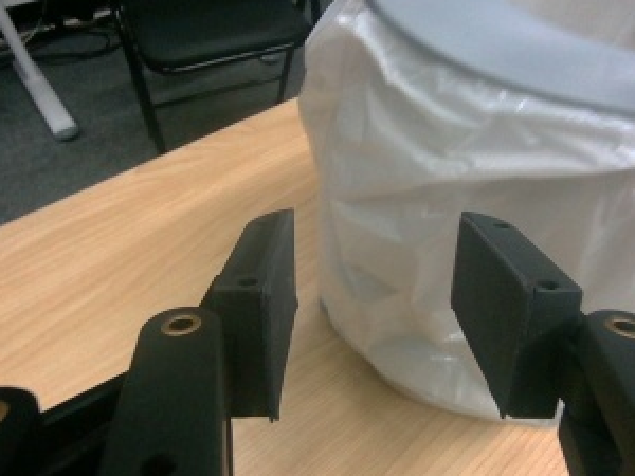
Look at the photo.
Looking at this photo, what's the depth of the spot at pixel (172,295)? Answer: 35.8 centimeters
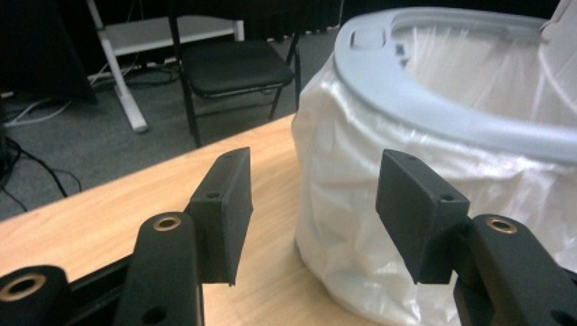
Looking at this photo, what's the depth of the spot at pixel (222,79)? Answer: 101.4 centimeters
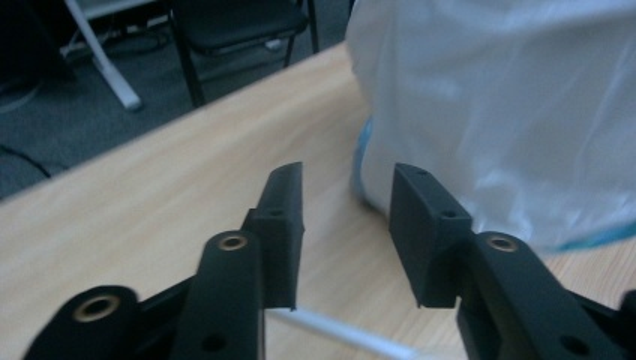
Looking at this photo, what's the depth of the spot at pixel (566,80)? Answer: 13.9 centimeters
